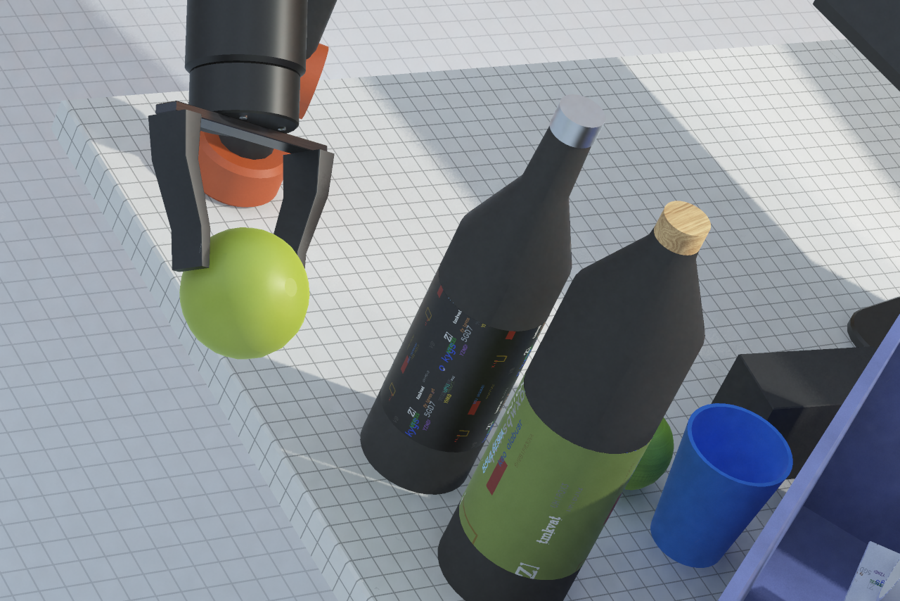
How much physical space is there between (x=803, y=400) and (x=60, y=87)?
1.308 m

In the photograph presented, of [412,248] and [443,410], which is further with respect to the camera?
[412,248]

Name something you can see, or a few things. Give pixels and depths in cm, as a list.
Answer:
- bottle (481, 317): 233.7 cm

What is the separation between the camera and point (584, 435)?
227.3 cm

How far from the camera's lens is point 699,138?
9.305 feet

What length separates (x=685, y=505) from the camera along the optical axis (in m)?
2.443

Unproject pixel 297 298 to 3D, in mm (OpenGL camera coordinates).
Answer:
(-87, 1, -2140)

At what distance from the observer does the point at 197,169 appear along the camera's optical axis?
212.3 centimetres

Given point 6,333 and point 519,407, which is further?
point 6,333

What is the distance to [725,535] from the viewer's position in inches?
96.59

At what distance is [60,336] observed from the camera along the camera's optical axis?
3383mm

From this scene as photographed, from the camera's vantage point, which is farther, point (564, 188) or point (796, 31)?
point (796, 31)

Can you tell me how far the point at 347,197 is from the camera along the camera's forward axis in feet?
8.639

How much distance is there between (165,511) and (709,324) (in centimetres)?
75.2

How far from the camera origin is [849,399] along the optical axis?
2.298 m

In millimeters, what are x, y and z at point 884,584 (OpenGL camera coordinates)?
(272, -178, -2355)

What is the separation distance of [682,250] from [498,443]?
0.195 m

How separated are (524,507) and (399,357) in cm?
14.8
